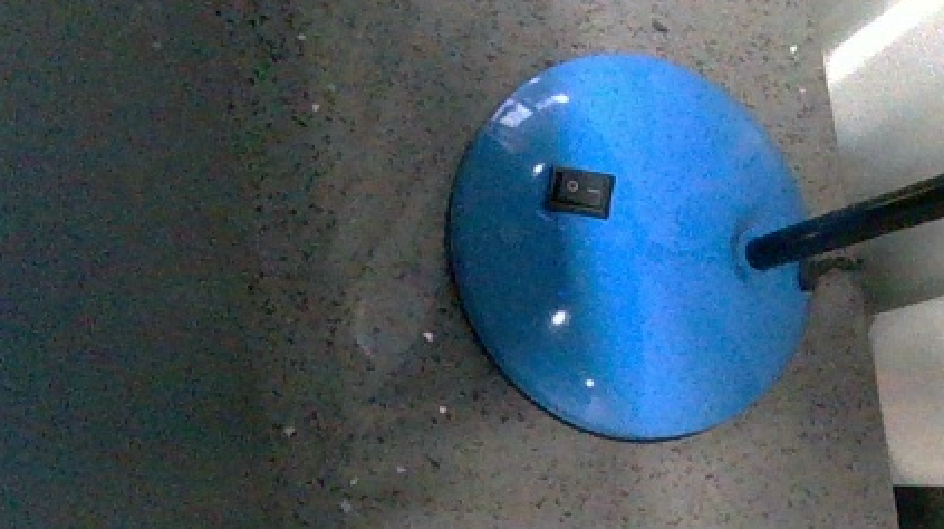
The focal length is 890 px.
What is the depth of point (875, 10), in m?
0.36
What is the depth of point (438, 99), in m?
0.31
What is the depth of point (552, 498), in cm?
30.8
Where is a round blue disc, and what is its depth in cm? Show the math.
Position in the image: (617, 188)
Edge pixels: (622, 54), (632, 438)
Apparent size = sqrt((632 - 622)^2 + (438 - 54)^2) = 384 px
Physical size: about 14.1 cm
Distance from the camera = focal length * physical size / apparent size = 890 * 14.1 / 384 = 32.7 cm
